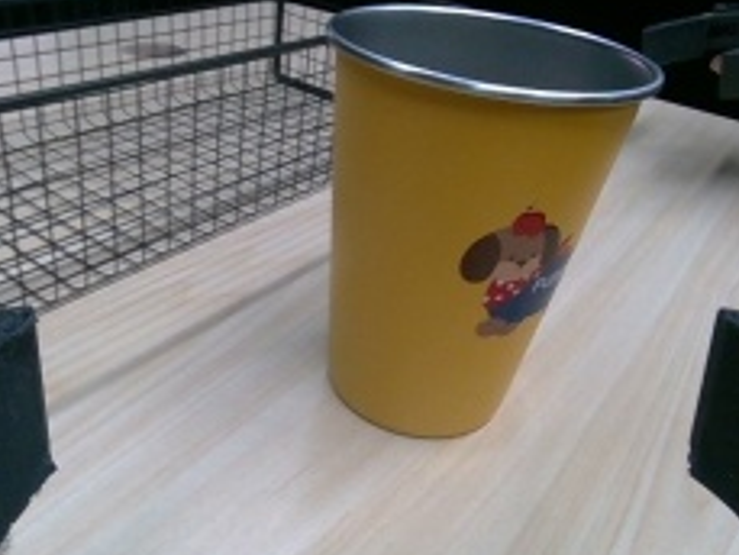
**Pixel (627, 211) is how far from the camera (metres)? Return JSON.**
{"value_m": 0.390}

**Could you estimate how far pixel (24, 530) is from the camera (metres)? Return JSON.**
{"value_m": 0.168}

**So how far away from us is pixel (375, 166) in this picture (metres)? Return JSON.**
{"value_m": 0.171}

**the depth at pixel (82, 421) (metres)? Return JSON.**
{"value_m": 0.202}

**What's the z-distance of pixel (495, 308) from the camera (metres)? Return JSON.**
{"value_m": 0.187}

**Determine whether pixel (540, 408) is positioned farther from the camera than pixel (395, 153). Return JSON.**
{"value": true}

**how far is pixel (82, 421) from pixel (540, 408) in real life
In metres, please. Return JSON.**
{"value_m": 0.147}

